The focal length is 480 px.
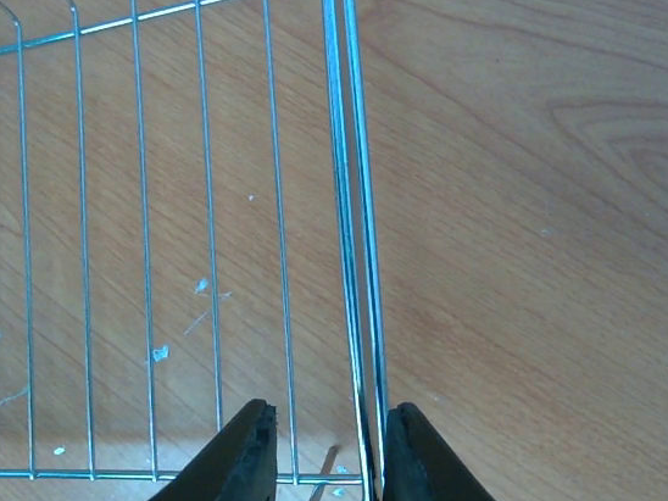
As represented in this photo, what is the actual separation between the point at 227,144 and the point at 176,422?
0.129m

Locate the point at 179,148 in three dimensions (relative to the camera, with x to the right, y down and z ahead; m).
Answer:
(-0.073, -0.049, 0.226)

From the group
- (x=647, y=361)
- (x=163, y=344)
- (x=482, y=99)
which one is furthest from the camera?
(x=163, y=344)

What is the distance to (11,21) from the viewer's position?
0.256 metres

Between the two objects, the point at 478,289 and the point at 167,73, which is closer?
the point at 478,289

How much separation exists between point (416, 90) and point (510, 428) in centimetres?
14.2

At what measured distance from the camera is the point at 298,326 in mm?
205

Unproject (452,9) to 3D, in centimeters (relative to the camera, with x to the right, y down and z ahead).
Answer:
(5.0, -10.2, 20.2)

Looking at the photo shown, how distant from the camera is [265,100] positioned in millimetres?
218

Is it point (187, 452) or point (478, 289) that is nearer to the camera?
point (478, 289)

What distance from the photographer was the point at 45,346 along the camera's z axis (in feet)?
0.765

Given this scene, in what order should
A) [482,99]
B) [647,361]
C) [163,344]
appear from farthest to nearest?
1. [163,344]
2. [482,99]
3. [647,361]

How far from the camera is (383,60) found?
20.7 cm

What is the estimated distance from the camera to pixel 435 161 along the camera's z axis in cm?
19.8

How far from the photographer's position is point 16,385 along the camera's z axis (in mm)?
235

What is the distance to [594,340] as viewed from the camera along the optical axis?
179 mm

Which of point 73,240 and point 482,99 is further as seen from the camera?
point 73,240

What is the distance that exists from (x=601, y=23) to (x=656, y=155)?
0.057 meters

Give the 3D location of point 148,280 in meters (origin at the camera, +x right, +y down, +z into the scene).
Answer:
(-0.087, 0.014, 0.222)

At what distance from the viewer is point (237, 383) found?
0.209 meters

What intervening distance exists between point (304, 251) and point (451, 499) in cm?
15.7

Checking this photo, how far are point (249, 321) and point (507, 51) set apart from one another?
0.157m

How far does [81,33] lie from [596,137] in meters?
0.250
